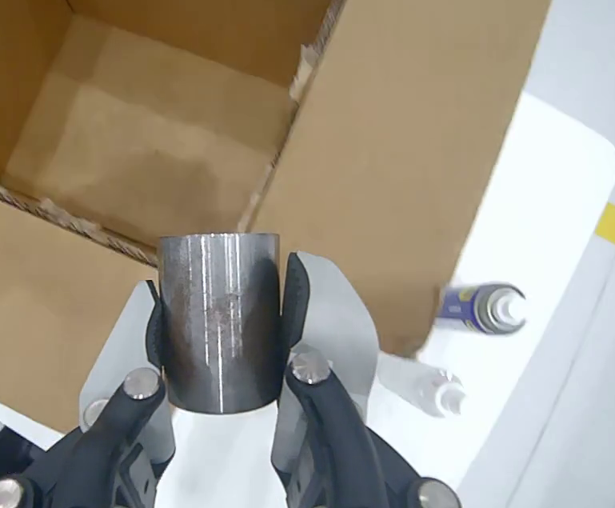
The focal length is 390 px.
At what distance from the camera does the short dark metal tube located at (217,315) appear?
3.9 in
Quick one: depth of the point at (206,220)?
15.9 in
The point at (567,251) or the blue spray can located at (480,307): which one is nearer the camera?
The blue spray can located at (480,307)
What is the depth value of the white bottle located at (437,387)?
12.1 in
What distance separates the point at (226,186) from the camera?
16.1 in
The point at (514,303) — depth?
12.5 in
